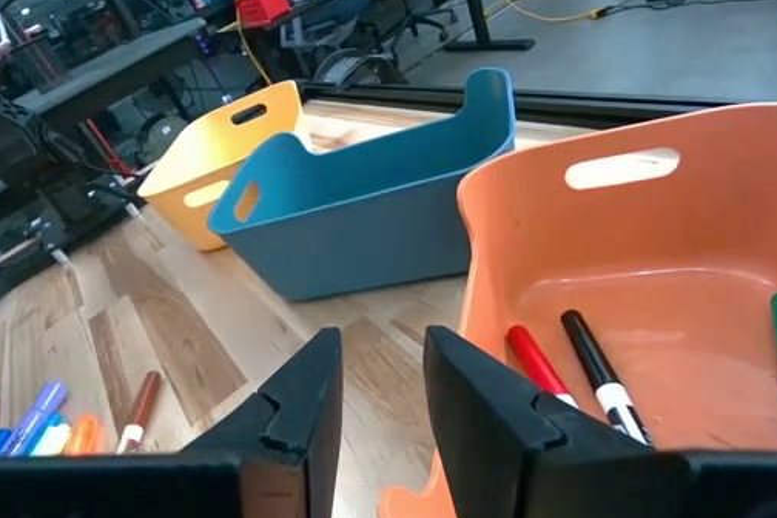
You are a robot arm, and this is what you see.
**Question:** the move, not forward, that aims the claw at the marker at x=611, y=392 (centimetres)? Roughly is fine.
**Answer:** Right 10 centimetres; down 7 centimetres.

**Question:** Depth estimate for the teal bin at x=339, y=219, please. (in centimetres) Roughly is fine.
**Answer:** 29 centimetres.

**Question:** Estimate depth: the marker at x=611, y=392. (in centimetres) Roughly is fine.
**Answer:** 20 centimetres.

**Question:** Does reaching the teal bin mean moving the hand left or right?
**Answer:** Left.

